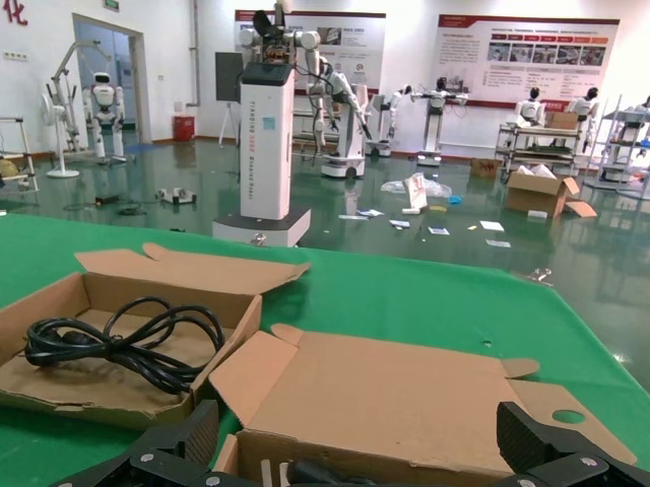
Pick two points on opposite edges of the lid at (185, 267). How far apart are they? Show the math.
Actual size ≈ 31.1 cm
Edge pixels: (75, 254), (290, 281)
Size in the image = √((290 − 75)² + (281 − 254)²) = 217 px
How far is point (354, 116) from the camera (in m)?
5.52
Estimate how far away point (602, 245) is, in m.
3.54
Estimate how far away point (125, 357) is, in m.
0.39
